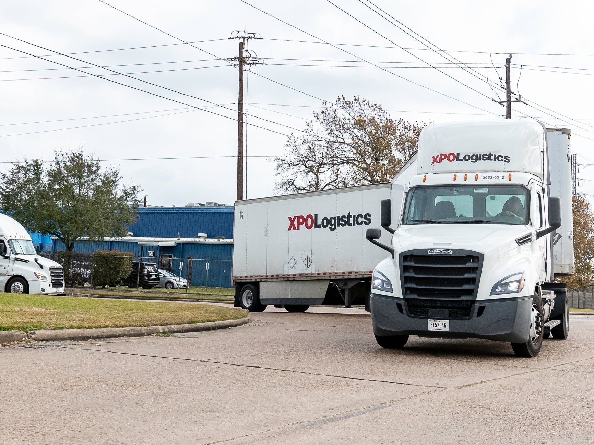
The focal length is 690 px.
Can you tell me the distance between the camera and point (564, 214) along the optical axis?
44.7 ft

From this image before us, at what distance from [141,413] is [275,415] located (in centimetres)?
108

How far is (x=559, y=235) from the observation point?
1322 centimetres

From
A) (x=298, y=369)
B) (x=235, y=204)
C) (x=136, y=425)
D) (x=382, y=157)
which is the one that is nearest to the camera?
(x=136, y=425)

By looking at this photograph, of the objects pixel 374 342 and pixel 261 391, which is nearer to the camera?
pixel 261 391

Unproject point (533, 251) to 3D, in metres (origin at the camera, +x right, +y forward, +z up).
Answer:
(3.50, 10.27, -0.43)

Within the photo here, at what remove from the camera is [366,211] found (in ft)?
64.9

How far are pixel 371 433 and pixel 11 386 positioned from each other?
3605mm

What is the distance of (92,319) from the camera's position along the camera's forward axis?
12.4 metres

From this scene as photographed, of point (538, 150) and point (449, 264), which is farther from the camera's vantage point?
point (538, 150)

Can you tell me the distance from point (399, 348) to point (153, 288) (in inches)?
1263

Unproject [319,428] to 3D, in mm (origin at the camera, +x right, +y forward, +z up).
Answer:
(165, 5091, -1523)

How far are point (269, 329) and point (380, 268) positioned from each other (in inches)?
198

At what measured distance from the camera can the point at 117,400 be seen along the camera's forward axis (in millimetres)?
6028

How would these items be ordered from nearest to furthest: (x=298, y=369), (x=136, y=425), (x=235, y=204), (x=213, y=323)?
(x=136, y=425)
(x=298, y=369)
(x=213, y=323)
(x=235, y=204)

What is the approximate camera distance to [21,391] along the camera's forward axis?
20.7ft

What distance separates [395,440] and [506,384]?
2.97 metres

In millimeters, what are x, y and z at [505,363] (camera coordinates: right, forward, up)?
(2784, 9284, -1889)

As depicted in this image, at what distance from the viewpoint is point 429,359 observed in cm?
961

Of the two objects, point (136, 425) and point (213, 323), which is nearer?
point (136, 425)

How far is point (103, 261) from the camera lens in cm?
3817

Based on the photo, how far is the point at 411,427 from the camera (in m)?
5.17

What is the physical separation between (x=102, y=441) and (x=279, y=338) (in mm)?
7853
